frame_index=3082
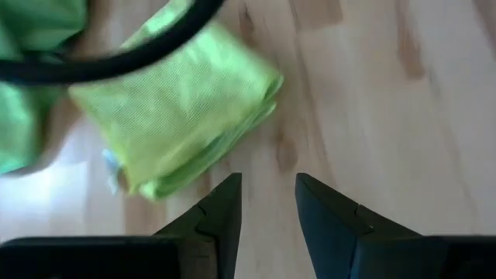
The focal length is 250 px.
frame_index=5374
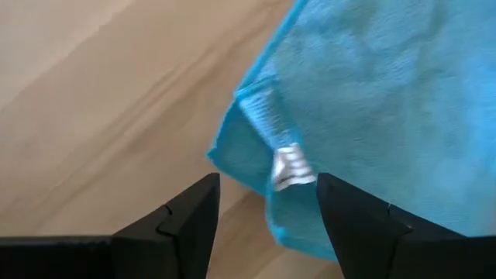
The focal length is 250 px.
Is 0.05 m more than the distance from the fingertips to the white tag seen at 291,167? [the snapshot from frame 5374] Yes.
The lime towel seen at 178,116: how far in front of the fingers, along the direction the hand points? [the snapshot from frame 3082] 0.089 m.
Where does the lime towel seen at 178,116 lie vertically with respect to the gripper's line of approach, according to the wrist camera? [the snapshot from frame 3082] 0.008 m up.
